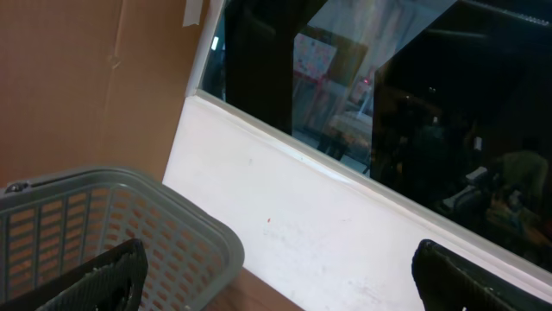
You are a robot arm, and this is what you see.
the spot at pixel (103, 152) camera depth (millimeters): 597
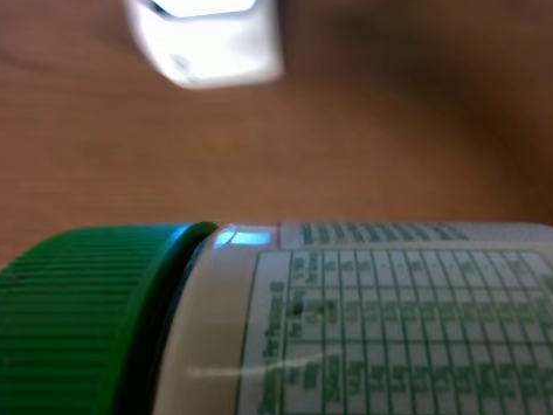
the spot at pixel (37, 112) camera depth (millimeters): 329
